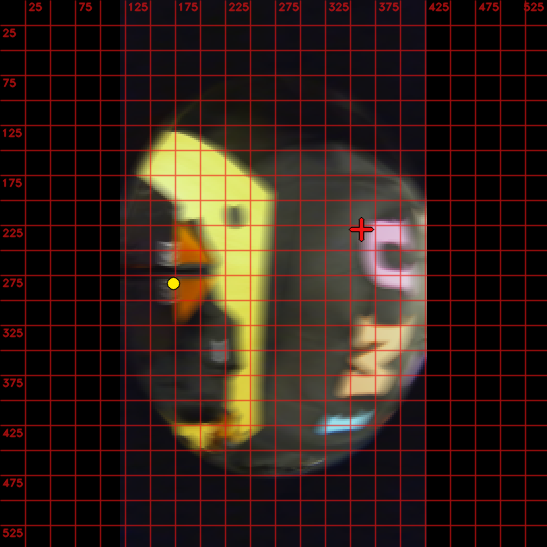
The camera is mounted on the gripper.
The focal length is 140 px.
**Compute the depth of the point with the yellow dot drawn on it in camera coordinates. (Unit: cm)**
6.6

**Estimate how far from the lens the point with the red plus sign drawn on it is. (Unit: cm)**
34.9

